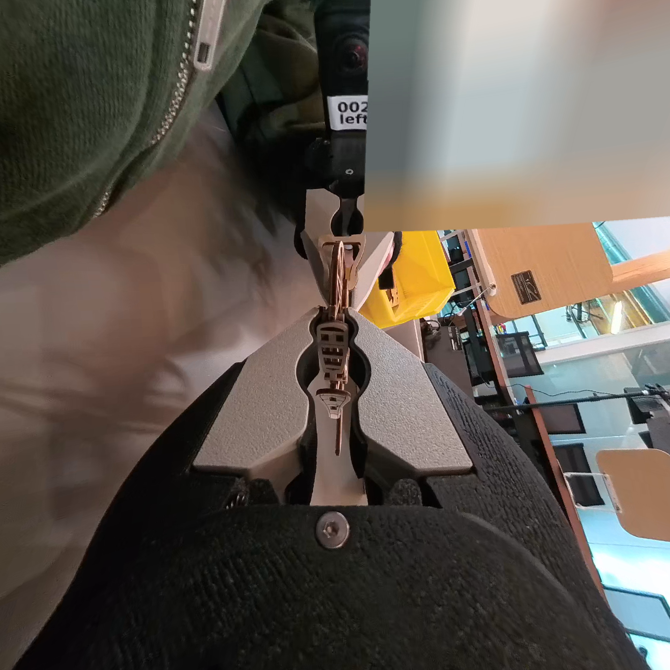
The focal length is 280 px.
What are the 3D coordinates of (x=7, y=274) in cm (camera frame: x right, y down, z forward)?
(-13.8, -2.6, 11.8)

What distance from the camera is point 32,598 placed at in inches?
3.95

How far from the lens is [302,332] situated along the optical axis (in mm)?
112

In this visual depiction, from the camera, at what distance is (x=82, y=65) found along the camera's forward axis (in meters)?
0.061

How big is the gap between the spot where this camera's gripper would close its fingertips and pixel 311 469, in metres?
0.145

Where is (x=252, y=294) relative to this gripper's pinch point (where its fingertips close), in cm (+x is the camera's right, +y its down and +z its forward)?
(-6.9, -2.1, 8.2)

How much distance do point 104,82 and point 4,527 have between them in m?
0.146

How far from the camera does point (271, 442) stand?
0.070 m

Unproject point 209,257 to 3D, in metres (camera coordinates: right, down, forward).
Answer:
(-0.093, -0.057, 0.208)

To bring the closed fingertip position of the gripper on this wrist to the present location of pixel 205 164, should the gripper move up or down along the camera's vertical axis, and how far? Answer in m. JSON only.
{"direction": "up", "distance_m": 0.127}

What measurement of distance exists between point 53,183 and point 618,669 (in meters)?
0.142

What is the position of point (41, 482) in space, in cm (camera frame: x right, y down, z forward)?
(-11.5, 5.7, 11.0)

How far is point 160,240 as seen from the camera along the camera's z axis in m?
0.180

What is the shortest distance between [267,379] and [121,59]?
0.281ft

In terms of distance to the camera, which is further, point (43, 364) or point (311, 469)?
point (311, 469)

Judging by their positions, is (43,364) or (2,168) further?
(43,364)

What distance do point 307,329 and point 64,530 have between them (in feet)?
0.409

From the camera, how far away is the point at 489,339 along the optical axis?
1842 mm

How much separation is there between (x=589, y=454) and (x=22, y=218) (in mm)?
4086

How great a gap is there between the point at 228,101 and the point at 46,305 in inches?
9.60

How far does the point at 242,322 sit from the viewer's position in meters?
0.218

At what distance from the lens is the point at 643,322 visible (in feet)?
11.274

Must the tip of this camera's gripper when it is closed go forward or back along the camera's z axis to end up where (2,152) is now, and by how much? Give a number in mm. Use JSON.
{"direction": "back", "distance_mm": 93}

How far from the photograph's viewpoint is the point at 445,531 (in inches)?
1.96

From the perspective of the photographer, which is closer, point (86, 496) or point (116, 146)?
point (116, 146)

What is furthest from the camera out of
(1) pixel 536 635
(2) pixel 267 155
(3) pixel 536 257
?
(3) pixel 536 257

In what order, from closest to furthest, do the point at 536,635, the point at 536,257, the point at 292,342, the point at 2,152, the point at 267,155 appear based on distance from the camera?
the point at 536,635 < the point at 2,152 < the point at 292,342 < the point at 267,155 < the point at 536,257
